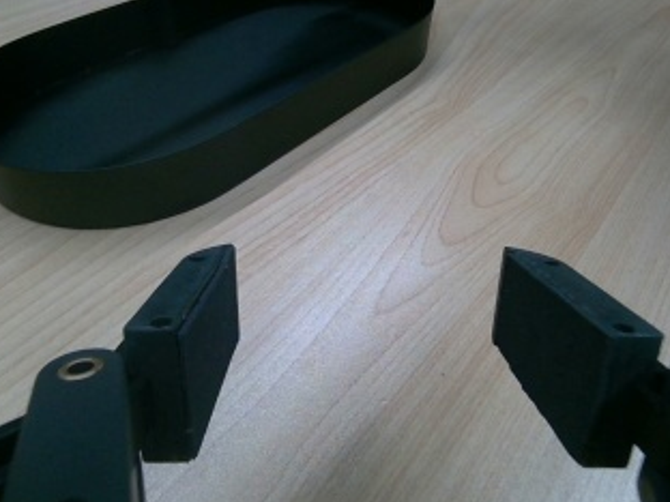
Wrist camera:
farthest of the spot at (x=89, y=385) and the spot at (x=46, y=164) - The spot at (x=46, y=164)
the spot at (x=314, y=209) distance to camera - 20.7 centimetres
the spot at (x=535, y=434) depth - 14.1 centimetres
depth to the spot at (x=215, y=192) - 20.8 centimetres
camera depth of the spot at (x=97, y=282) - 17.7 centimetres
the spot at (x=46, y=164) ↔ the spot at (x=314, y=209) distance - 13.5 centimetres
